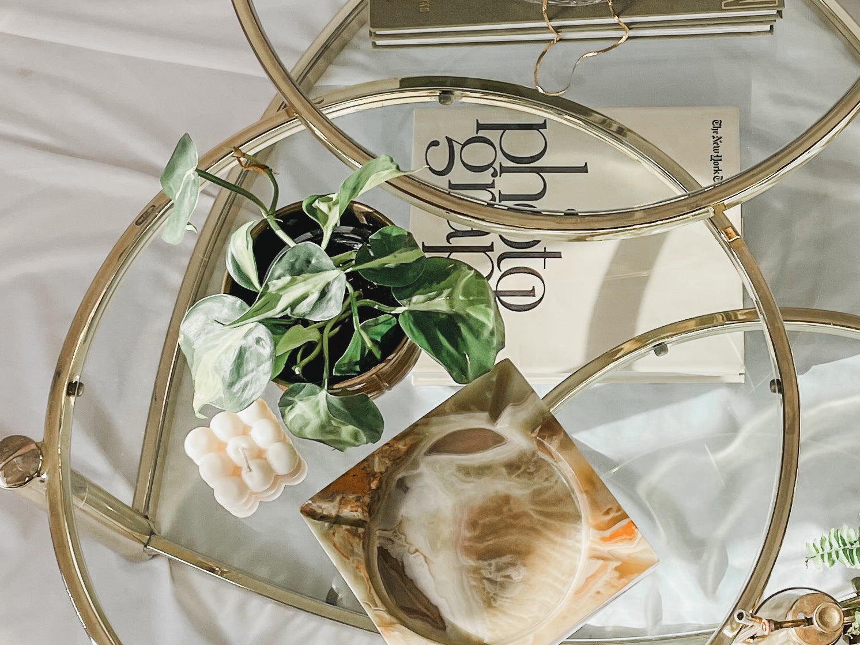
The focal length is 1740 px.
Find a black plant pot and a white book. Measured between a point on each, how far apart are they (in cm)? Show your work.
Black plant pot: pixel (339, 246), depth: about 104.2 cm
White book: pixel (583, 269), depth: about 123.4 cm
Offset in the image plane: about 14.5 cm
Depth offset = 123.4 - 104.2 = 19.2 cm
Straight-line distance = sqrt(offset in the image plane^2 + depth offset^2) = sqrt(14.5^2 + 19.2^2) = 24.1 cm
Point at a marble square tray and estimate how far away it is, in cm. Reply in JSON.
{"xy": [478, 541], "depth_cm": 107.7}
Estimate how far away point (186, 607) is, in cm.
114.7
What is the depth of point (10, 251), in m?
1.478
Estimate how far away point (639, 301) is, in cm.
122.0
